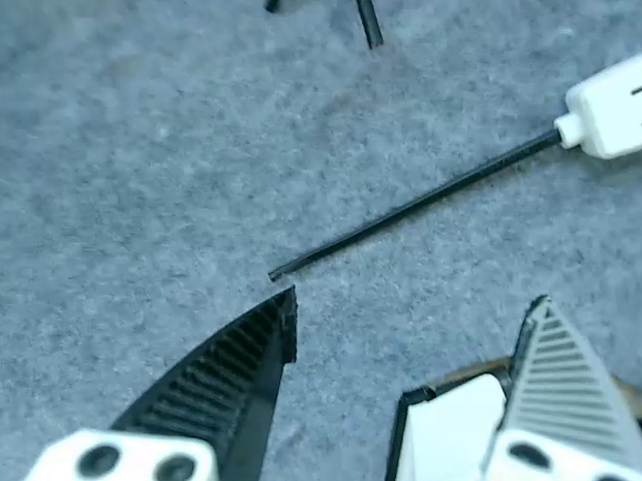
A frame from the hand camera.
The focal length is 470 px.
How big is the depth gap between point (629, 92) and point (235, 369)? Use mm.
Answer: around 61 mm
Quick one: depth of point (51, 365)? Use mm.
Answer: around 241 mm
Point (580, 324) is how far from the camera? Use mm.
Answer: around 200 mm
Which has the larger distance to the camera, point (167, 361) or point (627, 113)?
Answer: point (167, 361)
